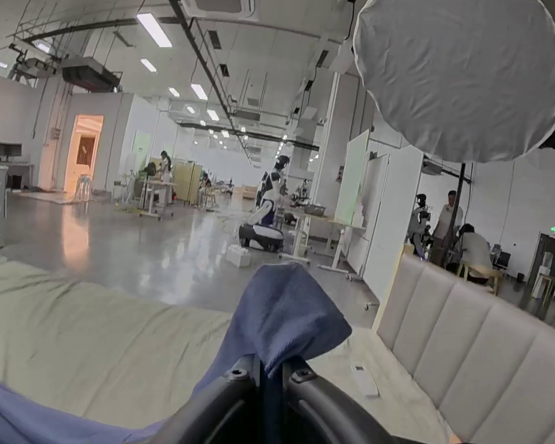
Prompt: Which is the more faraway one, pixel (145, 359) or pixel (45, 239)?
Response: Pixel (45, 239) sits farther back.

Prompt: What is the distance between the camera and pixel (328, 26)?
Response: I'd estimate 4.06 meters.

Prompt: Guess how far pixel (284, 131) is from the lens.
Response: Pixel (284, 131) sits about 7.60 meters away.

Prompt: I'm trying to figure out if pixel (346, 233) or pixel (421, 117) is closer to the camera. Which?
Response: Pretty sure it's pixel (421, 117).

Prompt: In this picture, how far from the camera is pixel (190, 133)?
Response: I'd say 7.14 meters.

